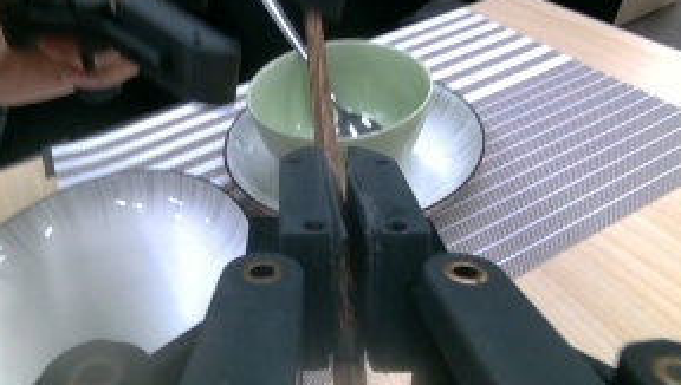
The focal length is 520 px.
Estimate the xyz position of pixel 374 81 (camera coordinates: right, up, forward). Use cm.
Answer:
(2.5, 8.3, 38.0)

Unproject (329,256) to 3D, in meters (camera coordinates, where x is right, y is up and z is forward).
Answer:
(-0.002, -0.010, 0.079)

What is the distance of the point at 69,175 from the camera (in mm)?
401

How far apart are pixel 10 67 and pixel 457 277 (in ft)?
0.789

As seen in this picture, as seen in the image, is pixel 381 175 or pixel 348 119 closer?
pixel 381 175

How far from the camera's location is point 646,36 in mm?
1774

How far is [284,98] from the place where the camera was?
378 mm

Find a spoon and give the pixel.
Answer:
[299,41]

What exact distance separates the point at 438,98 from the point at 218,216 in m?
0.195

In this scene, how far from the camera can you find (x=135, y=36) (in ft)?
0.470

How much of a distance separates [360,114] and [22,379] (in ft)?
0.869

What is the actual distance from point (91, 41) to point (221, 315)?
122 millimetres

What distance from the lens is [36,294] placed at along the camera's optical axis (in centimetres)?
29.5

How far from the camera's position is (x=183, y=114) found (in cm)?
46.0

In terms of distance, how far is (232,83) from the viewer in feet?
0.474

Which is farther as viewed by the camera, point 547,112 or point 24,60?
point 547,112

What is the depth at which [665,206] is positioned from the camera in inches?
13.41

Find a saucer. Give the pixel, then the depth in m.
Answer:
(445, 145), 0.382 m
